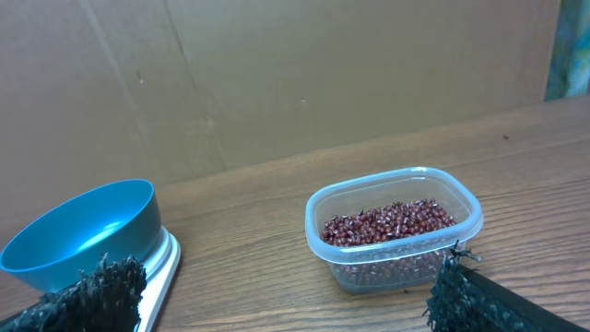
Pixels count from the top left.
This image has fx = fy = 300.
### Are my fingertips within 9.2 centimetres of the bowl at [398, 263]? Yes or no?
no

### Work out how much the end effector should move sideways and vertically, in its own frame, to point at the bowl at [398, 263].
right by 9.2 centimetres, then down by 11.6 centimetres

